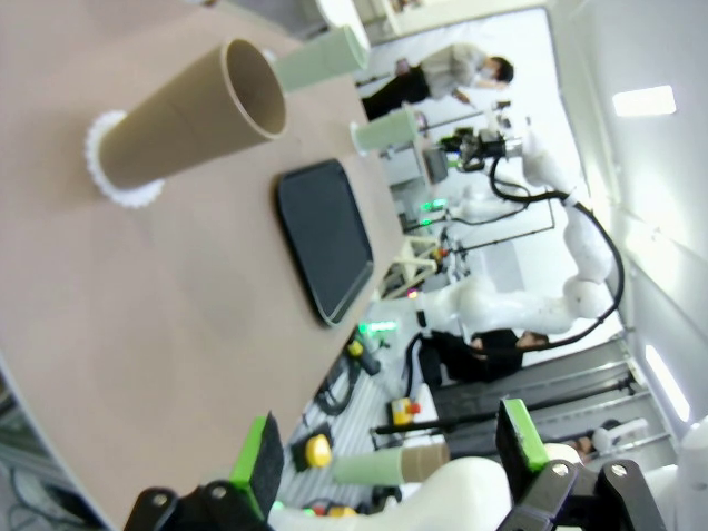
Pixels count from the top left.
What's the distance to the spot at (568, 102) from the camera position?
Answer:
3316 mm
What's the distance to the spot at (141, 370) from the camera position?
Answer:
307 mm
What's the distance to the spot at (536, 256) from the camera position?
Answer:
3218 mm
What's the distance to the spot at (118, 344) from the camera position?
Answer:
292 mm
